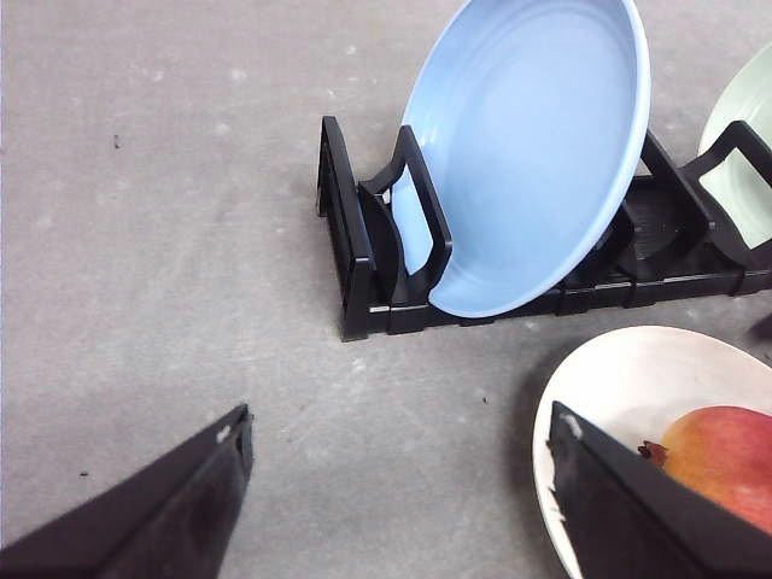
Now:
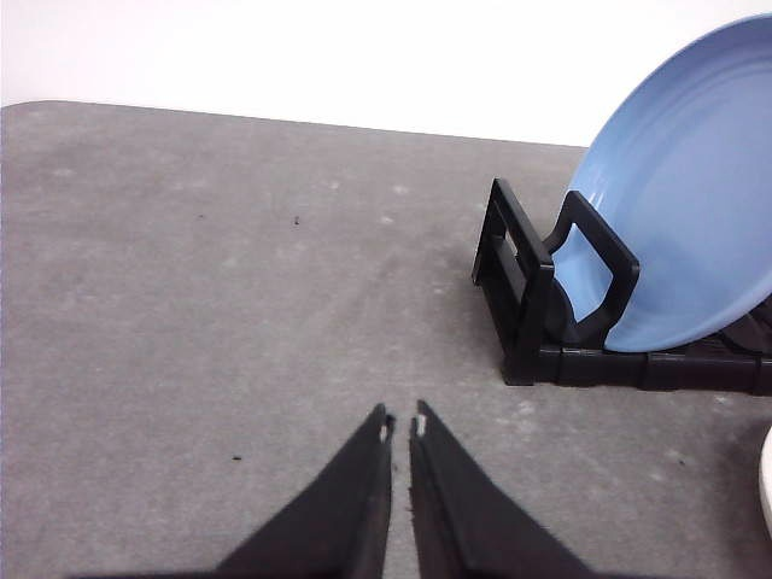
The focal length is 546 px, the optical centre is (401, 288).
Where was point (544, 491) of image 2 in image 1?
[366, 452]
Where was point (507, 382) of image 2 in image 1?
[343, 339]
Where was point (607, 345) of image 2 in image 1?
[431, 300]
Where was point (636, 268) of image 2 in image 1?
[448, 243]
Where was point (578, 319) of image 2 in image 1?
[409, 269]
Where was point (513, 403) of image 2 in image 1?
[347, 363]
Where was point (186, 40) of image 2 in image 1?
out of view
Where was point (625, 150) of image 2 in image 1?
[461, 69]
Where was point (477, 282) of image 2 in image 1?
[321, 214]
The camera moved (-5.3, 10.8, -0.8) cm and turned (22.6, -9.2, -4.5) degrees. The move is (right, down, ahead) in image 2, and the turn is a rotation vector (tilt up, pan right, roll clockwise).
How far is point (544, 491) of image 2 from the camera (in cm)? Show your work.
In image 1: (366, 452)
Lens distortion: small
With the camera's turn undone = (366, 452) rotated by (-22.6, 9.2, 4.5) degrees = (431, 735)
Shift in y = 735 - 491 = 244 px
Pixels from centre = 735 - 288 = 447 px
Depth = (focal length * move down - pixels from centre * move ahead) / shift = (546 * 10.8 - 447 * (-0.8)) / 244 = (5896.8 - (-357.6)) / 244 = 6254.4 / 244 = 25.6 cm
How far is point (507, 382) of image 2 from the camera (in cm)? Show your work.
In image 1: (343, 339)
Lens distortion: small
With the camera's turn undone = (343, 339) rotated by (-22.6, 9.2, 4.5) degrees = (417, 575)
Shift in y = 575 - 382 = 193 px
Pixels from centre = 575 - 288 = 287 px
Depth = (focal length * move down - pixels from centre * move ahead) / shift = (546 * 10.8 - 287 * (-0.8)) / 193 = (5896.8 - (-229.6)) / 193 = 6126.4 / 193 = 31.7 cm
